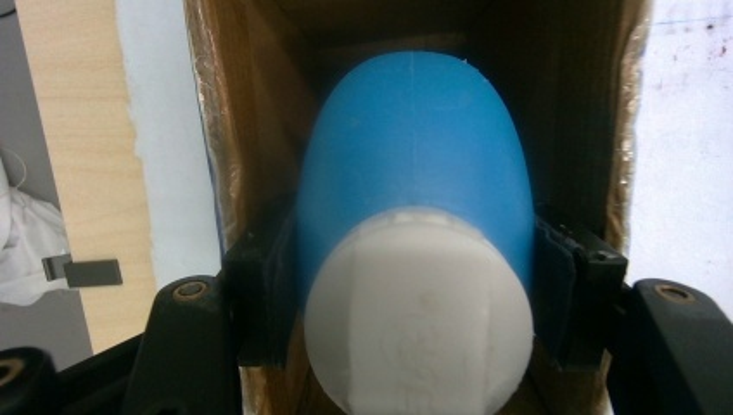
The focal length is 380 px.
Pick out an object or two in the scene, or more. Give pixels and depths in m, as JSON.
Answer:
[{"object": "white cap", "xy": [419, 319], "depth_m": 0.061}, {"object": "cardboard box", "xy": [251, 111], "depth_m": 0.110}, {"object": "blue bottle", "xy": [415, 147], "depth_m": 0.077}]

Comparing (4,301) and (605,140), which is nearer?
(605,140)

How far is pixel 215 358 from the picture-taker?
54mm

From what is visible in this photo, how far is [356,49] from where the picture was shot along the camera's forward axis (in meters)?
0.231

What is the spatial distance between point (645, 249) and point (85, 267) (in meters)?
0.415

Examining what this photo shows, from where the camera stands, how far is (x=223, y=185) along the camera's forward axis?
9.1 cm

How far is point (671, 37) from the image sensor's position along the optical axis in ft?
0.751

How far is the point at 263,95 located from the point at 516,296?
9.7cm

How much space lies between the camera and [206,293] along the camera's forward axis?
6.8 cm

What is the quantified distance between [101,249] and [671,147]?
416mm

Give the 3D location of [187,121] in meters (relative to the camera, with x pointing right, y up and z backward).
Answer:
(-0.124, 0.060, -0.259)

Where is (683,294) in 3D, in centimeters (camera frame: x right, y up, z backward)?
(5.8, -1.6, -6.8)

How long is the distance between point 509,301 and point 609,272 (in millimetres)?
21

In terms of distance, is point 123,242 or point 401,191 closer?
point 401,191

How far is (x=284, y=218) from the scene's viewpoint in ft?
0.286

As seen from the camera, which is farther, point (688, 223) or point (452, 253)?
point (688, 223)

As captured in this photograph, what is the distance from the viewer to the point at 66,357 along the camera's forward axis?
1.067m

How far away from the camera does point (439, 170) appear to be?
75 millimetres
